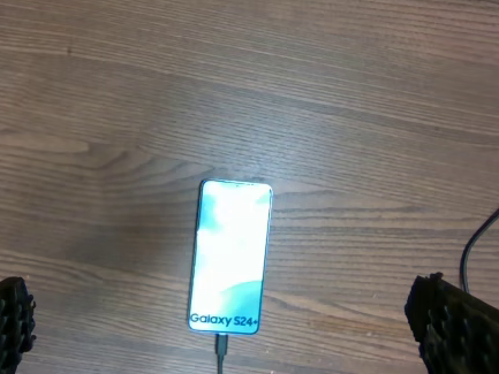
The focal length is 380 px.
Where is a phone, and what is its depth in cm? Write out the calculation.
Location: (234, 207)
Opposite edges: (222, 333), (237, 182)
Size in pixels = sqrt((237 - 222)^2 + (333 - 182)^2) = 152 px
Physical size: about 15.8 cm
Depth = focal length * physical size / size in pixels = 380 * 15.8 / 152 = 39.5 cm
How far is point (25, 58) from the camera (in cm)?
38.7
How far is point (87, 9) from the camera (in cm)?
39.5
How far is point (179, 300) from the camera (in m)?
0.39
